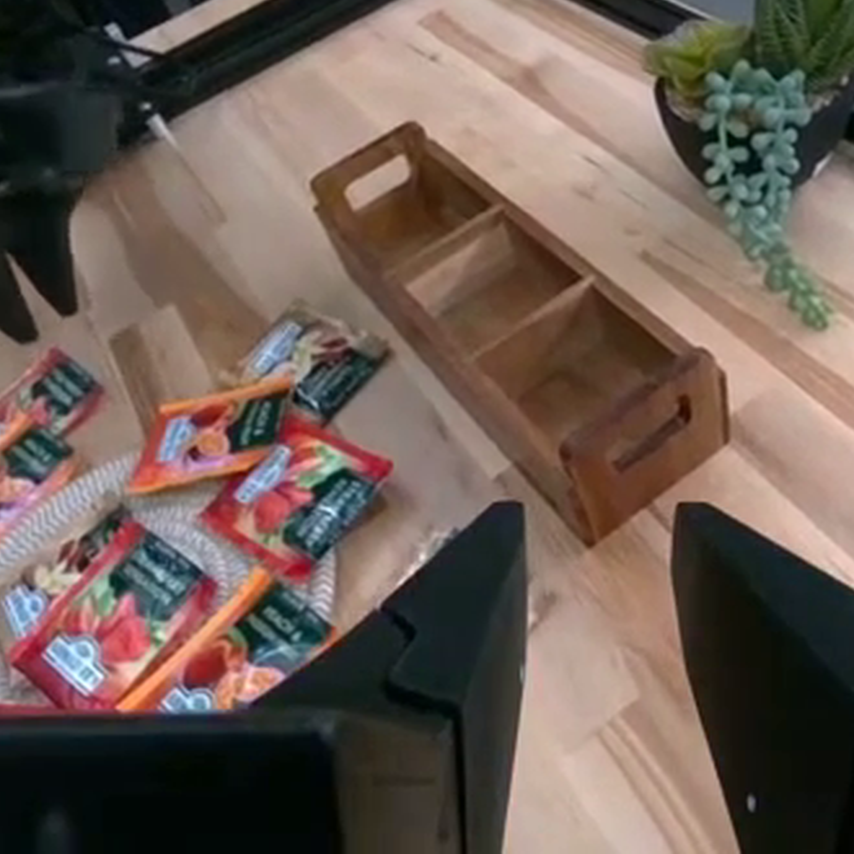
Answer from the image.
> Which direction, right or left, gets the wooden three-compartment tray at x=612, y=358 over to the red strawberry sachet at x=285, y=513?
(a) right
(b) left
(b)
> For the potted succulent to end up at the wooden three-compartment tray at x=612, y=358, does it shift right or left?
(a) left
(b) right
(a)
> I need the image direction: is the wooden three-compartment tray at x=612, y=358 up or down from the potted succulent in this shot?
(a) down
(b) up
(a)
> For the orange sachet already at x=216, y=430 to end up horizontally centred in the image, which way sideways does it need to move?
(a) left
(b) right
(b)
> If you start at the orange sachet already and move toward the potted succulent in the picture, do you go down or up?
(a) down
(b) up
(b)
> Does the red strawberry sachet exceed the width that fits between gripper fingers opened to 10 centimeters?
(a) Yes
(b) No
(b)
